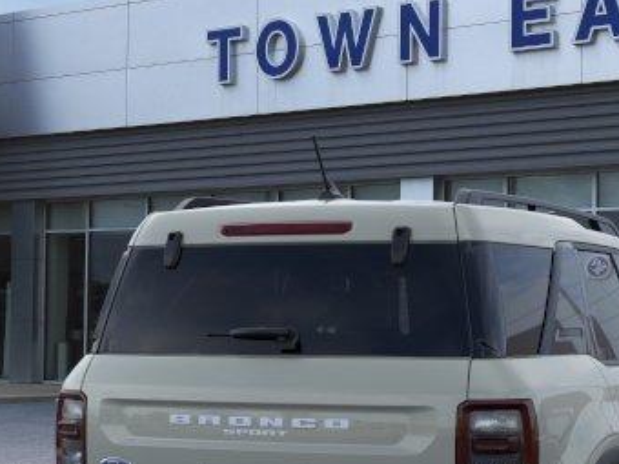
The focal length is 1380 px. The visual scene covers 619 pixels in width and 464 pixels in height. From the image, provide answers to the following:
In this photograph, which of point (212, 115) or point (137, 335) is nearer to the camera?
point (137, 335)

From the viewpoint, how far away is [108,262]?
26.0m

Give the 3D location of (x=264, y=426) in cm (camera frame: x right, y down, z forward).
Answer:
(-15, 65, 459)

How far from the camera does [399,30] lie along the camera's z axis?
863 inches

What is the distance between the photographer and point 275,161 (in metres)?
23.6

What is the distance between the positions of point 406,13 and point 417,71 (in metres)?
0.92

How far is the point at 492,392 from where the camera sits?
4.35 m

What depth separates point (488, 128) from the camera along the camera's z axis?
21239 mm

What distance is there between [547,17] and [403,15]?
2.48 m

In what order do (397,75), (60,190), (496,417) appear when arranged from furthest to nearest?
(60,190), (397,75), (496,417)

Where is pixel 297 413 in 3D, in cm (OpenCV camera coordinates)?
(-4, 61, 456)

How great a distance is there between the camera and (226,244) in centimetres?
499

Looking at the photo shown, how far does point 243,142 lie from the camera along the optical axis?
24.0 meters

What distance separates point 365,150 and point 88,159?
6061mm

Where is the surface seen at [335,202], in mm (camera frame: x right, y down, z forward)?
(95, -103, 4917)

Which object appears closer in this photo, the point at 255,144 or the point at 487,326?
the point at 487,326

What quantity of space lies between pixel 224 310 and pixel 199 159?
19.7m

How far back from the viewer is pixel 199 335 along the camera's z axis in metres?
4.89

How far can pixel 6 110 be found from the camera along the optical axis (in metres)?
26.9

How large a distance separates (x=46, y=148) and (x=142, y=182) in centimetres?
245

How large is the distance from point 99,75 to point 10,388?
19.4ft

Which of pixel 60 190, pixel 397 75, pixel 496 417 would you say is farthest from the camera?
pixel 60 190

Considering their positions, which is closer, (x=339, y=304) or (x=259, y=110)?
(x=339, y=304)
